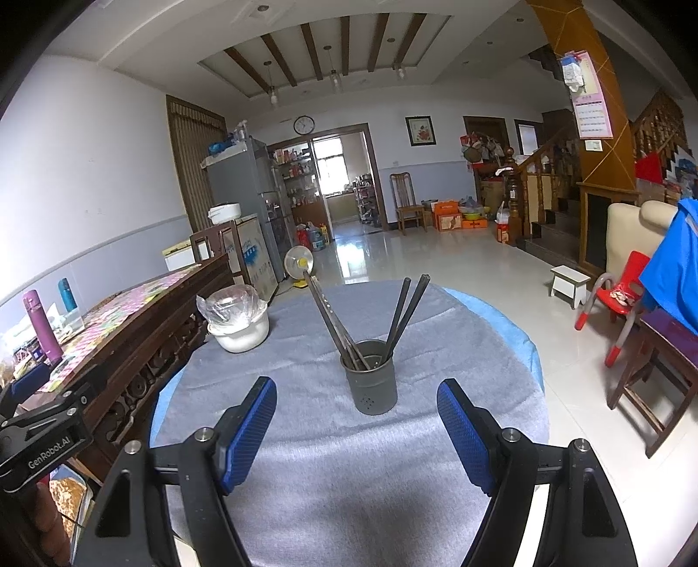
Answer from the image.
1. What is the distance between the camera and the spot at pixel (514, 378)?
approximately 0.39 m
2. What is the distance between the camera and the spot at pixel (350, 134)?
approximately 4.04 m
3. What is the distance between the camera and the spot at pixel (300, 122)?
approximately 3.78 m
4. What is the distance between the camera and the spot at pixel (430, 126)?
approximately 3.84 m
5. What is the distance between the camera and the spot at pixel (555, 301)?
approximately 1.60 m
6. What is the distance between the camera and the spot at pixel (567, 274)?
approximately 1.47 m
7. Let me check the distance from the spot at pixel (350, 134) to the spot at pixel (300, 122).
approximately 0.91 m
